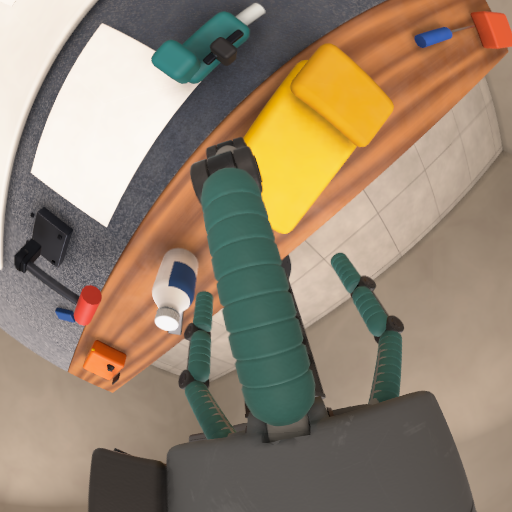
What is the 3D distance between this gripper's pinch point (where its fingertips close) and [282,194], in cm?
15.3

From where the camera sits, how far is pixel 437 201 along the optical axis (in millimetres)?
1210

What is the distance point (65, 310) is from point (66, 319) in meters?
0.027

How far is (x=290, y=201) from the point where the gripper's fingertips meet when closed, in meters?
0.159

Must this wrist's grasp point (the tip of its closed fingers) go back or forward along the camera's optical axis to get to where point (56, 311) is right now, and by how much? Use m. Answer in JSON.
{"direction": "forward", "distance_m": 0.242}

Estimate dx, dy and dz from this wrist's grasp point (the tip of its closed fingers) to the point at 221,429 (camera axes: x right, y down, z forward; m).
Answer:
(-0.021, 0.096, -0.086)

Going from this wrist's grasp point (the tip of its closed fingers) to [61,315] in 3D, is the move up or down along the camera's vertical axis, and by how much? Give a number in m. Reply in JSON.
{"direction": "down", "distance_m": 0.165}

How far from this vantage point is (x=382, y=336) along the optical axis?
0.396 ft

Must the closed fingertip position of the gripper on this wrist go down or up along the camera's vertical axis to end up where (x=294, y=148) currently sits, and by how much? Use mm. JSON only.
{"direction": "up", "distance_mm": 131}

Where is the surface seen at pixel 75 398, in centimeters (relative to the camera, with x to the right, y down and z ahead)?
(-146.0, 115.2, 114.5)

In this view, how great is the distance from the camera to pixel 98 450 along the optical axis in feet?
0.111

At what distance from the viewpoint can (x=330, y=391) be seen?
1.298 metres

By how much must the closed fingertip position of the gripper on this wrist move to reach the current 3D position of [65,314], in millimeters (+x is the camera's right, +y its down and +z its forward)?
(-497, 160, 248)

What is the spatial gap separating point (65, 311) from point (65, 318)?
0.077 feet

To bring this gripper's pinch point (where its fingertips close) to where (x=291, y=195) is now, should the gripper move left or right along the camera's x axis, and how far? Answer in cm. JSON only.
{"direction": "right", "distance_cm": 4.6}

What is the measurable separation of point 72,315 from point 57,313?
0.051 m

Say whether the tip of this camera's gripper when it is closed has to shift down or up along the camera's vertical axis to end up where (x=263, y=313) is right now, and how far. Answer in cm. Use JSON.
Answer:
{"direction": "down", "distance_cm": 1.9}

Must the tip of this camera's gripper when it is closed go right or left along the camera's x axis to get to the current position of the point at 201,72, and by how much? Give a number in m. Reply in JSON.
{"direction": "left", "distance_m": 0.065}

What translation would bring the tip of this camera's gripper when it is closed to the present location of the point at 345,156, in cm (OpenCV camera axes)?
(12.2, -13.2, 10.3)

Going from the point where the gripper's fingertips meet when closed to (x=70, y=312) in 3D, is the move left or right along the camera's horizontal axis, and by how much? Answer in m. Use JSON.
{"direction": "left", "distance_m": 0.482}
